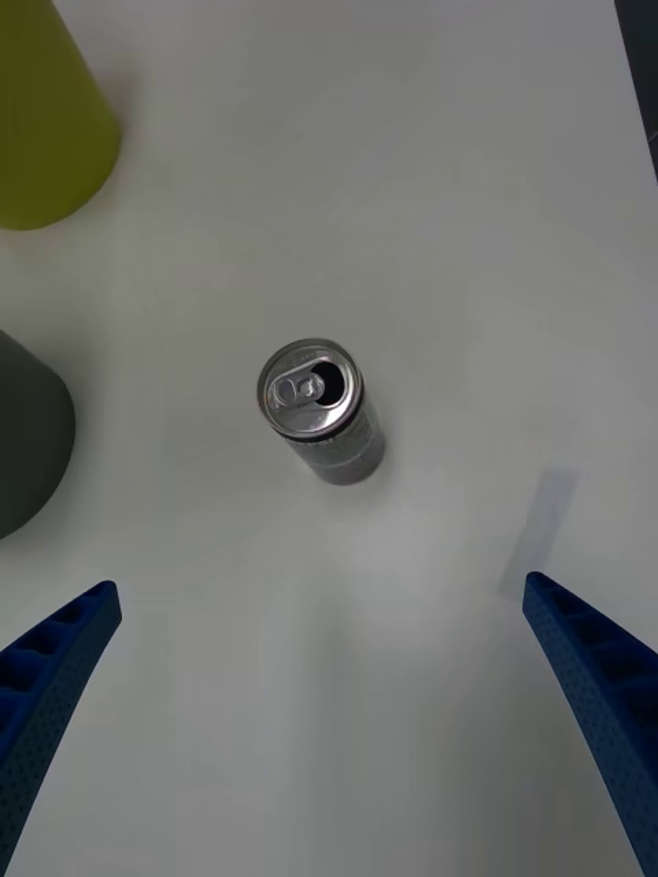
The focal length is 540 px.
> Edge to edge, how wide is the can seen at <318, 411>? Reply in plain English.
Looks like 4.5 centimetres.
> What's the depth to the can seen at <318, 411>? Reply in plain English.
Maybe 25.8 centimetres.
